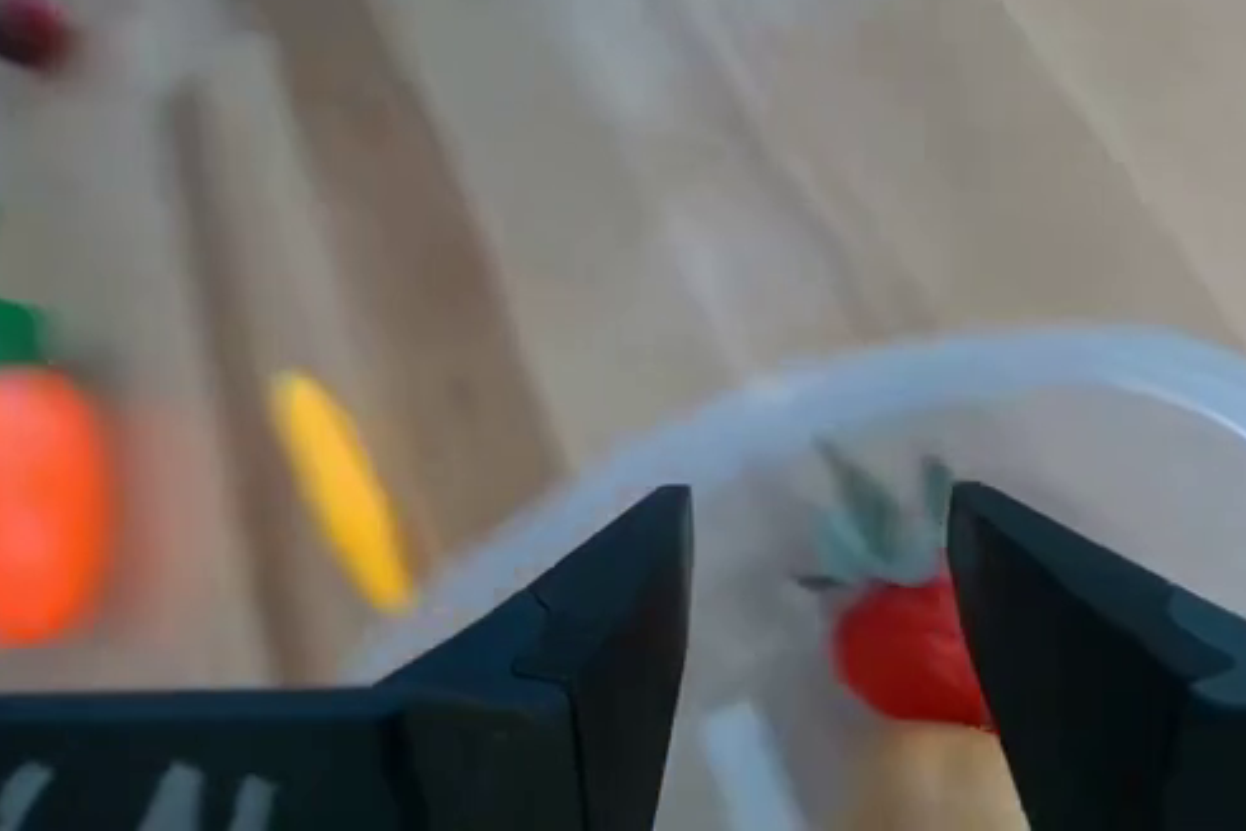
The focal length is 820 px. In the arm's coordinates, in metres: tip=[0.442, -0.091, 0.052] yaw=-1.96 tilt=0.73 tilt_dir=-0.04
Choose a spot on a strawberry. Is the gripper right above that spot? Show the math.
Strawberry: pixel (907, 644)
Where the gripper would land: (886, 563)
Gap right in the image ≈ 0.004 m
Gap up in the image ≈ -0.016 m
Image right, in the arm's axes = (cos(yaw), sin(yaw)) = (cos(-1.96), sin(-1.96)) = (-0.379, -0.925)
Image up, in the arm's axes = (-sin(yaw), cos(yaw)) = (0.925, -0.379)
Move = gap right × image right + gap up × image up = 0.004 × (-0.379, -0.925) + (-0.016) × (0.925, -0.379) = (-0.016, 0.002) m
Goal = tip + move = (0.442, -0.091) + (-0.016, 0.002) = (0.426, -0.089) m
Distance to move = √((-0.016)² + 0.002²) = 0.016 m
Lined up (within 0.02 m)? 0.016 < 0.02, so yes
